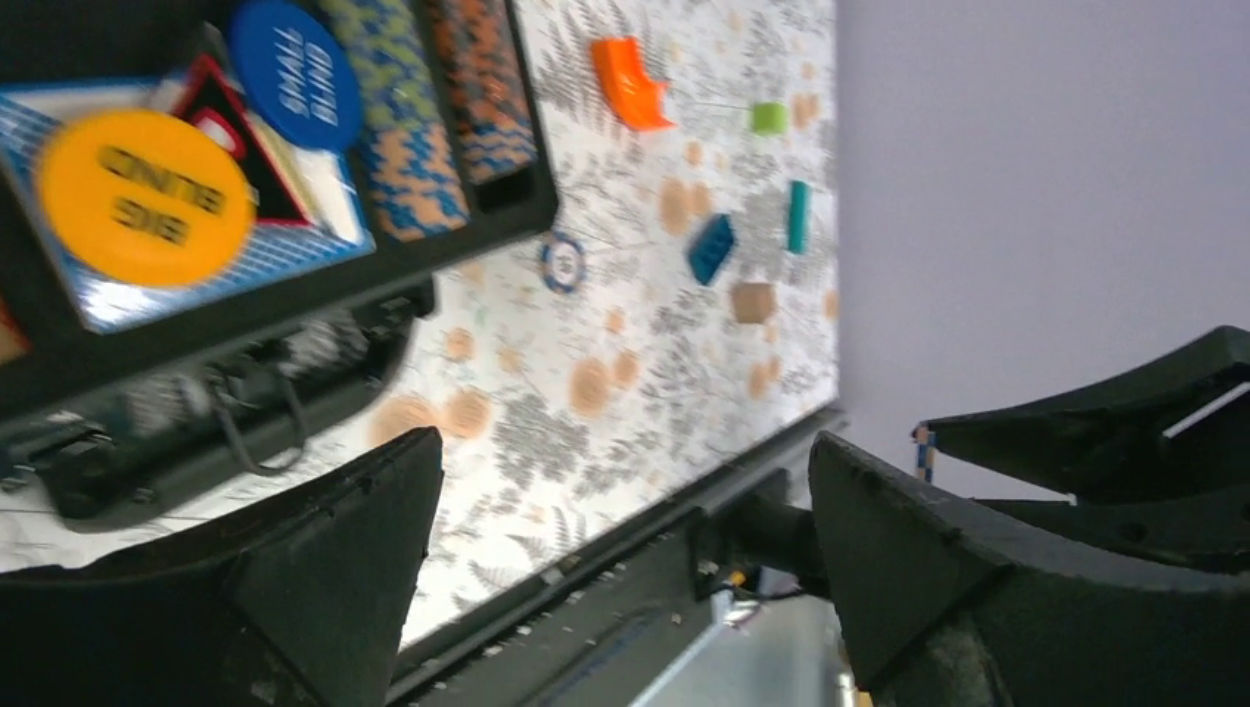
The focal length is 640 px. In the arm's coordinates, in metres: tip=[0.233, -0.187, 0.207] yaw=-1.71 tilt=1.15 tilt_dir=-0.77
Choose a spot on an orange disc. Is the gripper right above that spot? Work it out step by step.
Orange disc: at (145, 192)
Where the gripper would land: (284, 393)
Error right in the picture ≈ -0.059 m
Error up in the picture ≈ 0.063 m
Picture right, in the arm's axes = (cos(yaw), sin(yaw)) = (cos(-1.71), sin(-1.71)) = (-0.139, -0.990)
Picture up, in the arm's axes = (-sin(yaw), cos(yaw)) = (0.990, -0.139)
Move = error right * picture right + error up * picture up = -0.059 * (-0.139, -0.990) + 0.063 * (0.990, -0.139) = (0.071, 0.050) m
Target = tip + move = (0.233, -0.187) + (0.071, 0.050) = (0.304, -0.137) m
Length of the move = sqrt(0.071^2 + 0.050^2) = 0.087 m
Lined up (within 0.02 m)? 0.087 >= 0.02, so no
